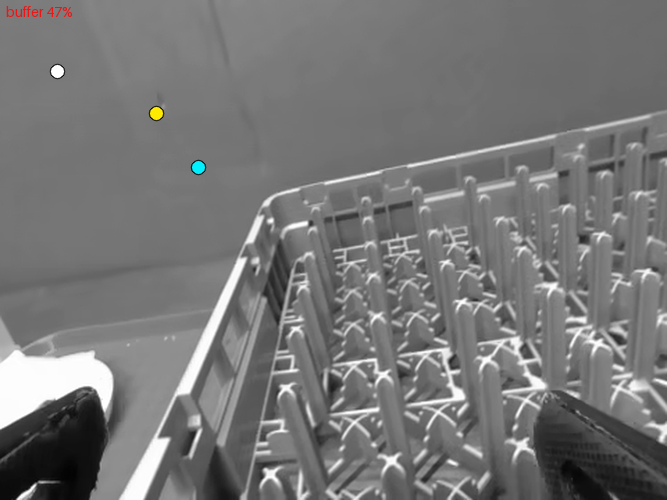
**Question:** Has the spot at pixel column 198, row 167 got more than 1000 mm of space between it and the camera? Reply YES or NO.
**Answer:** NO

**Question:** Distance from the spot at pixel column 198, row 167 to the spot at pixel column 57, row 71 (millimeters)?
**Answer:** 212

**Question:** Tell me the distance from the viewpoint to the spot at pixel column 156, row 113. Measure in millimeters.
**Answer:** 579

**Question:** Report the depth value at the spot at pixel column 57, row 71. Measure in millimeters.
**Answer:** 563

